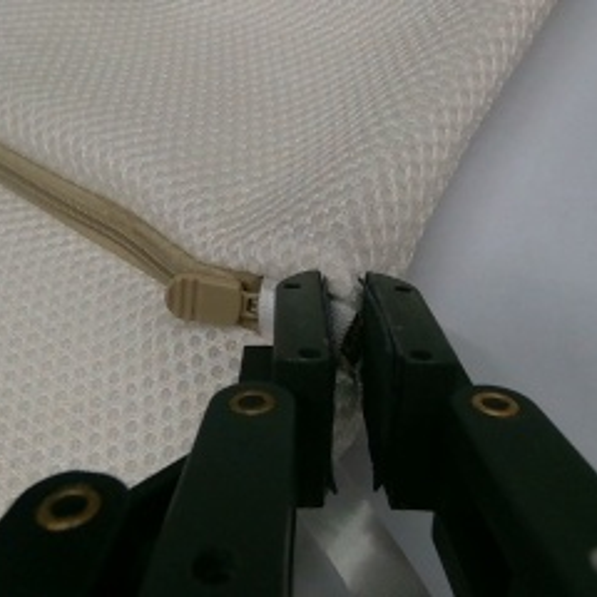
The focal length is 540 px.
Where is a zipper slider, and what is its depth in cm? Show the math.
Pixel: (205, 299)
Edge pixels: (167, 293), (258, 306)
Size in pixels = sqrt((258 - 167)^2 + (306 - 293)^2) = 92 px
Physical size: about 1.8 cm
Distance from the camera = focal length * physical size / size in pixels = 540 * 1.8 / 92 = 10.6 cm
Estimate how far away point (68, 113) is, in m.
0.15
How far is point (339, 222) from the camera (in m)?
0.11
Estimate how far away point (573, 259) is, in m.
0.13
